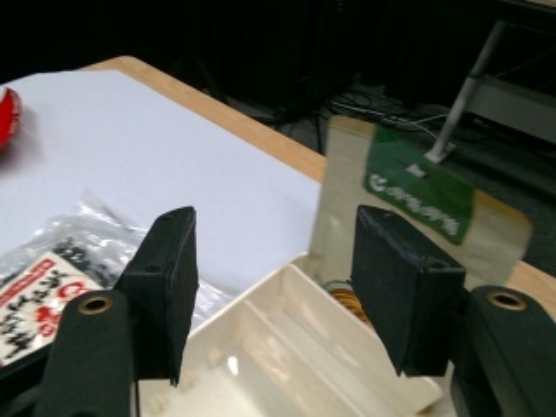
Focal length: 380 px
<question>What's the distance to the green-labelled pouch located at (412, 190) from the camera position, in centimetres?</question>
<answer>About 23.1 cm</answer>
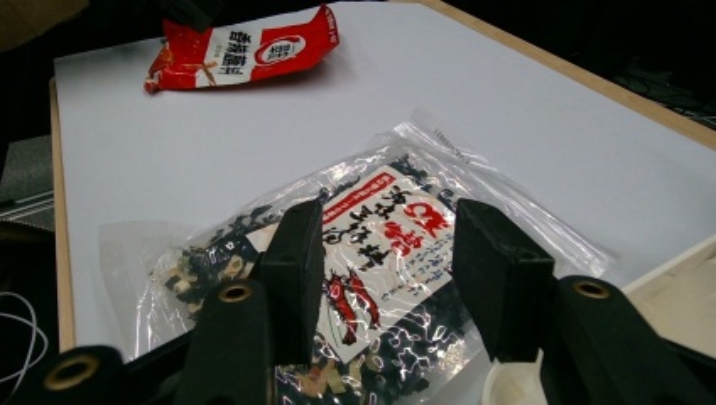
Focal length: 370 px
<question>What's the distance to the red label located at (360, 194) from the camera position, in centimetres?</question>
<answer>About 26.2 cm</answer>
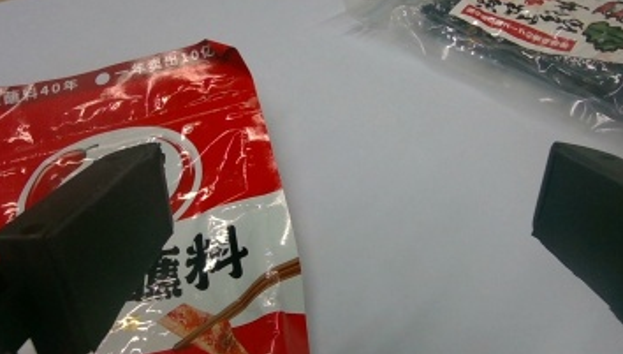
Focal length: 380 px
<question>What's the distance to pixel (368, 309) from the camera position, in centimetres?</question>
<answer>About 15.6 cm</answer>
